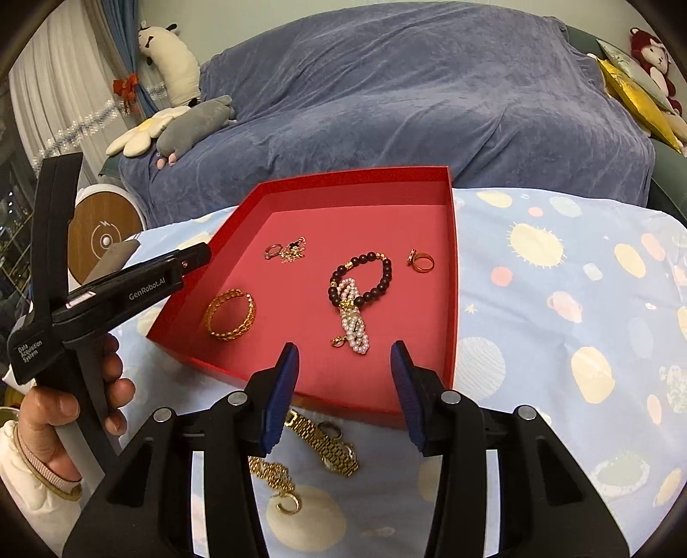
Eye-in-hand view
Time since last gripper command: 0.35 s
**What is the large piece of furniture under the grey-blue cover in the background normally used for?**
It is normally used for sitting or lounging on.

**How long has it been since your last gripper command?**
It has been 0.35 s since the last gripper command.

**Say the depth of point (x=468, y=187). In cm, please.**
65.0

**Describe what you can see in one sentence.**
A red open box holding several pieces of jewelry sits on a light blue patterned cloth, with more gold-colored jewelry in front of it, a hand holding a black gripper device at the left, and a sofa draped in a grey-blue cover behind.

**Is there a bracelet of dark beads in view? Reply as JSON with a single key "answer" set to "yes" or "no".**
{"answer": "yes"}

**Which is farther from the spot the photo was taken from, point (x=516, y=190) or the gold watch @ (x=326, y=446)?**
point (x=516, y=190)

